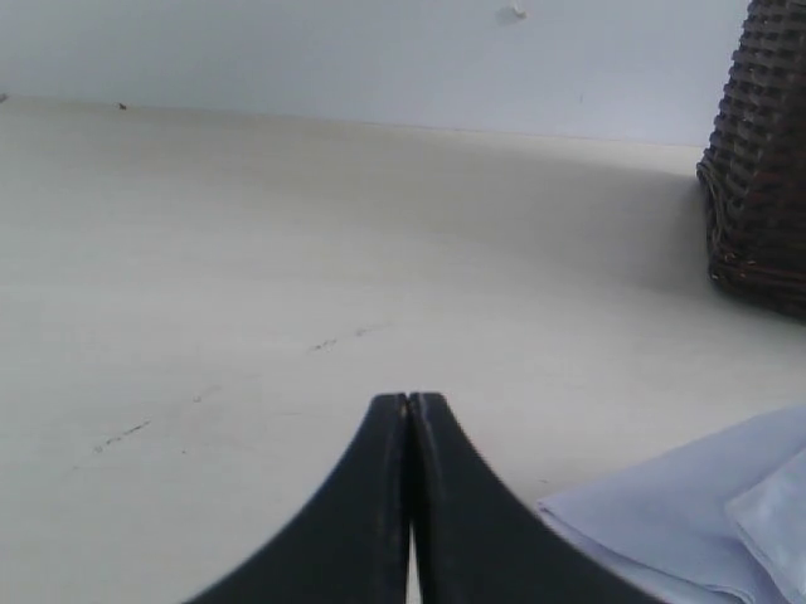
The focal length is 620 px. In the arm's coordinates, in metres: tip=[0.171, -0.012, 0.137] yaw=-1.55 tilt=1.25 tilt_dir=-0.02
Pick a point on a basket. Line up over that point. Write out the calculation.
Basket: at (751, 170)
Going straight down, the gripper lands: below the image
Gap right in the image ≈ 0.250 m
Gap up in the image ≈ 0.306 m
Image right, in the arm's axes = (cos(yaw), sin(yaw)) = (cos(-1.55), sin(-1.55)) = (0.021, -1.000)
Image up, in the arm's axes = (-sin(yaw), cos(yaw)) = (1.000, 0.021)
Move = gap right * image right + gap up * image up = 0.250 * (0.021, -1.000) + 0.306 * (1.000, 0.021) = (0.311, -0.244) m
New position = tip + move = (0.171, -0.012) + (0.311, -0.244) = (0.482, -0.256) m
Length of the move = sqrt(0.311^2 + (-0.244)^2) = 0.395 m
Lined up to begin with (within 0.02 m)? 0.395 >= 0.02, so no
